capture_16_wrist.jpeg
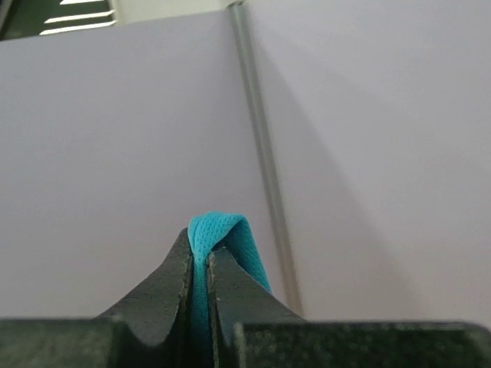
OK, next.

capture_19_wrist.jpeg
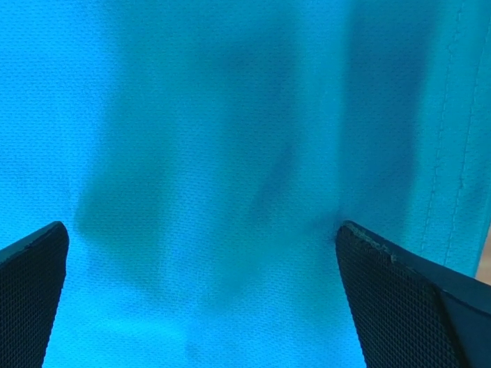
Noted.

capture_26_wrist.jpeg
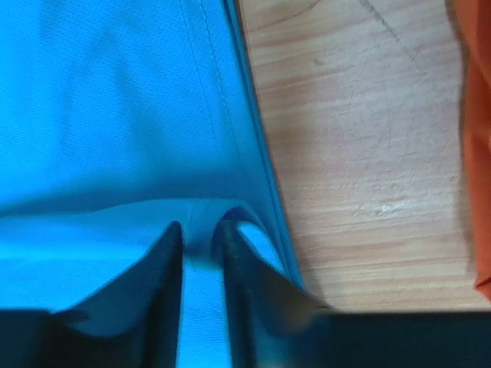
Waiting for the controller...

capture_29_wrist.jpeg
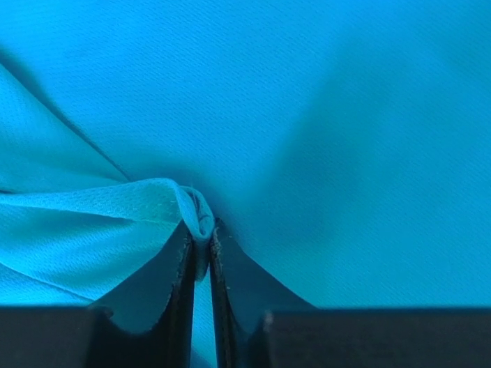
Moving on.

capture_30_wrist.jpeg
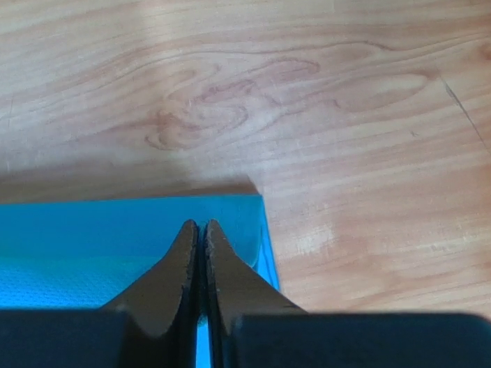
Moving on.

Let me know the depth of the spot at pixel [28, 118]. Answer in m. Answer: 0.185 meters
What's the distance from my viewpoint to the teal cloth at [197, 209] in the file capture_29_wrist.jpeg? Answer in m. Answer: 0.145 meters
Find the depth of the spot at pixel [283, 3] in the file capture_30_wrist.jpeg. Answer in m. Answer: 0.191 meters
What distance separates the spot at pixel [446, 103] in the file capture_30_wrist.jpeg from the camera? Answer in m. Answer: 0.218 meters
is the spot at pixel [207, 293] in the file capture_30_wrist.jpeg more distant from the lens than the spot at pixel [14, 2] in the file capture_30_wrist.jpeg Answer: no
